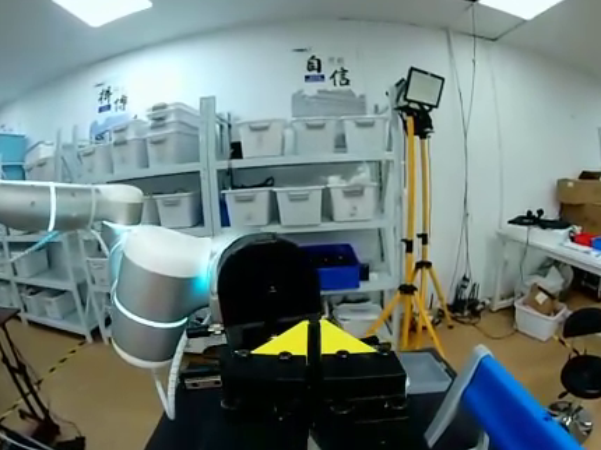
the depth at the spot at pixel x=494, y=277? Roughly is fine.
Roughly 241cm
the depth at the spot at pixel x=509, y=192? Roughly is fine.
Roughly 229cm
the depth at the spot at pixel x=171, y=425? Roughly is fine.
Roughly 48cm
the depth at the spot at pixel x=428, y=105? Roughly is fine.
Roughly 151cm
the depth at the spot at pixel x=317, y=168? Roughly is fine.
Roughly 218cm
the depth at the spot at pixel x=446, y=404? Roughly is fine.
Roughly 30cm
